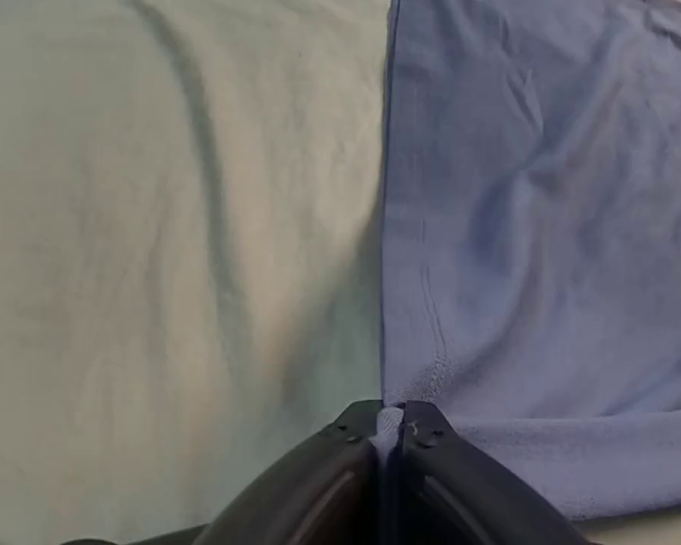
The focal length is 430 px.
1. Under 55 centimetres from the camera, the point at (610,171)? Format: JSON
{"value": true}
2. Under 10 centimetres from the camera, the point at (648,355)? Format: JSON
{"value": false}
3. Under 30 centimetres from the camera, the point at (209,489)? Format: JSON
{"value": true}
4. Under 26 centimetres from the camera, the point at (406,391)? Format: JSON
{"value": true}
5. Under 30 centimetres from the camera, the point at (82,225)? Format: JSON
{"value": true}
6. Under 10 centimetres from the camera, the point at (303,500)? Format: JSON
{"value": true}
